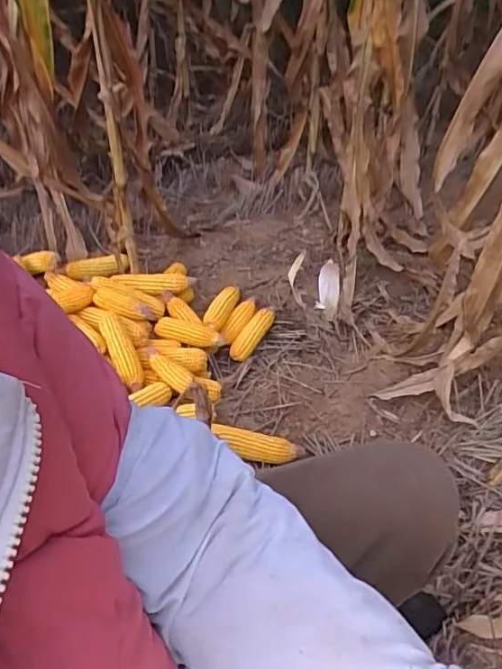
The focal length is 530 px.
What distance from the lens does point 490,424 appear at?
110.6 centimetres

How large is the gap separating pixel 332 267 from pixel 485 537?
2.488 feet

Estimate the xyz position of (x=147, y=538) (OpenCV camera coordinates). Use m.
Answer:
(-0.059, 0.117, 0.303)

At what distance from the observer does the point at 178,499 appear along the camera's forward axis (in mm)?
317

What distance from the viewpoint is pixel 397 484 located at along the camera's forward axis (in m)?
0.490

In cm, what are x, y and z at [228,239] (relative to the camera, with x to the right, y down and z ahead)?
(-6.6, -28.1, 156.4)

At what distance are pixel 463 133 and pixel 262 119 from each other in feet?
3.245

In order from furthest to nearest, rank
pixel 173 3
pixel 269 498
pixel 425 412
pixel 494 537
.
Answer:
pixel 173 3, pixel 425 412, pixel 494 537, pixel 269 498

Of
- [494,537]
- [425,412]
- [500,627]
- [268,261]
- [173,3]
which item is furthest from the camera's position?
[173,3]

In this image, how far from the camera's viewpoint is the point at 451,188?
1.937 m

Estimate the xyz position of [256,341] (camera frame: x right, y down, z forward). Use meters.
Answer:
(0.013, 0.018, 1.292)

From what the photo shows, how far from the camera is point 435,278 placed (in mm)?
1436

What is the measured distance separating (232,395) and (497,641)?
65.4 centimetres

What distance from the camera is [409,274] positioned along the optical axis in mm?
1461

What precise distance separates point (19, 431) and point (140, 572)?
0.158 m

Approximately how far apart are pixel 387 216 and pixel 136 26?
4.487 ft

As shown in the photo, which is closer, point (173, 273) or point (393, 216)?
point (173, 273)

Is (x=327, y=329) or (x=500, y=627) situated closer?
(x=500, y=627)

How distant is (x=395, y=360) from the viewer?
1.259 meters

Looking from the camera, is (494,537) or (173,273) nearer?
(494,537)

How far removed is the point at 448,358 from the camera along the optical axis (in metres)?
1.111

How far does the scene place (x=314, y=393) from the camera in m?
1.218

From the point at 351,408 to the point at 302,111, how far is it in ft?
4.984
